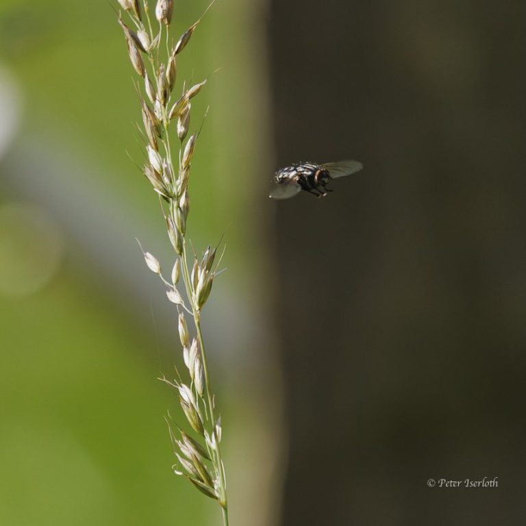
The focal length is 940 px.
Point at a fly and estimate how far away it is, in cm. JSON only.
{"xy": [309, 178], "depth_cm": 18.8}
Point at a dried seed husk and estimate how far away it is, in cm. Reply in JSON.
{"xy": [194, 445], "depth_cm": 16.0}
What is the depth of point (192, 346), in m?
0.16
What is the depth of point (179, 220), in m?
0.15
